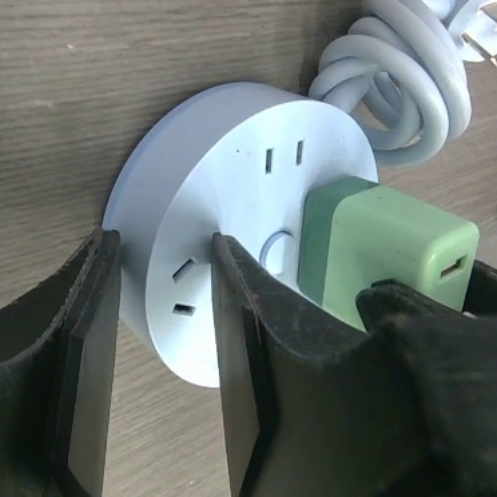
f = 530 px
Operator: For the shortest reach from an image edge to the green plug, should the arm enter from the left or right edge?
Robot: right
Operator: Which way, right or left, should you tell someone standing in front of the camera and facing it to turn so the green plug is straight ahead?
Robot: left
